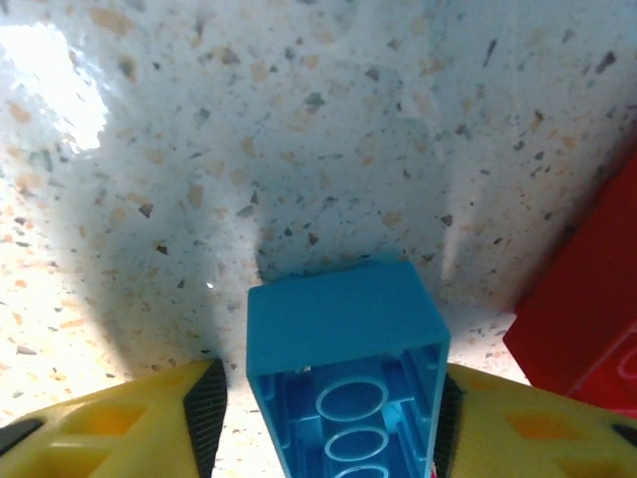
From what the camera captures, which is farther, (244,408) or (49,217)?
(244,408)

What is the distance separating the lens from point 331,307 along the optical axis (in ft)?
0.22

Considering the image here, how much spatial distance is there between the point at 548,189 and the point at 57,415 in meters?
0.10

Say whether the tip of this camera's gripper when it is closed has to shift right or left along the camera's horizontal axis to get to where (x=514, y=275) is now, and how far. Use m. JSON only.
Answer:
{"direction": "right", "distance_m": 0.043}

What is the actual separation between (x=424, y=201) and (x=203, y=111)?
4.2cm

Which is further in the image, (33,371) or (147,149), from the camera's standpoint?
(33,371)

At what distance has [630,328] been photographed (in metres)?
0.07

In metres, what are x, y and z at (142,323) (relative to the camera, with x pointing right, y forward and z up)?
(-0.037, 0.080, -0.018)

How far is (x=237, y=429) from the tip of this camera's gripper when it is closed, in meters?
0.03

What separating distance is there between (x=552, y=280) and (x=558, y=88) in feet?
0.14

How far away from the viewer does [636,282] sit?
0.07 m

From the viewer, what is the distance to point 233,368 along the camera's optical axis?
0.303 ft

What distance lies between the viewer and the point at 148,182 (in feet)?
0.21

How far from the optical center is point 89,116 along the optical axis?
56 mm

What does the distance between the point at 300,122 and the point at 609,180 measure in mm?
63

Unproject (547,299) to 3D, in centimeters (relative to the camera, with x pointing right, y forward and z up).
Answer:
(5.0, 8.4, -1.3)

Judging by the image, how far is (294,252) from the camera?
0.07 metres

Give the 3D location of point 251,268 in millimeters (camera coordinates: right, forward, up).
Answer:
(-13, 76, -6)

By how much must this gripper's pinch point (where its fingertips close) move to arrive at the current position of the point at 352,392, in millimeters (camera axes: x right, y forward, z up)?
(5, -19, 4)

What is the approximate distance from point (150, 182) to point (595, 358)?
8.4 cm

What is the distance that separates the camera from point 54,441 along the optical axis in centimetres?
5.7

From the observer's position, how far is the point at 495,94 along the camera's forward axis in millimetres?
63

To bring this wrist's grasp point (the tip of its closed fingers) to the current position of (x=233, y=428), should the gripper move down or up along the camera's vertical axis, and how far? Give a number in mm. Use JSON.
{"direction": "down", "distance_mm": 19}

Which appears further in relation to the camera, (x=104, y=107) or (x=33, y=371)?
(x=33, y=371)

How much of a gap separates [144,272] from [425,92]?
59mm
